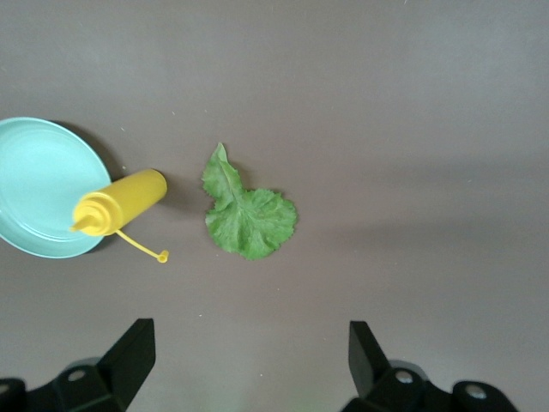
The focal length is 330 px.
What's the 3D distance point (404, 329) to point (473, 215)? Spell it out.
eight inches
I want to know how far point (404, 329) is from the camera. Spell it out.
twenty-one inches
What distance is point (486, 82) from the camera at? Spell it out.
sixteen inches
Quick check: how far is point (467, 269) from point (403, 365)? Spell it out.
eight inches
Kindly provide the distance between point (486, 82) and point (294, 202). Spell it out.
eleven inches
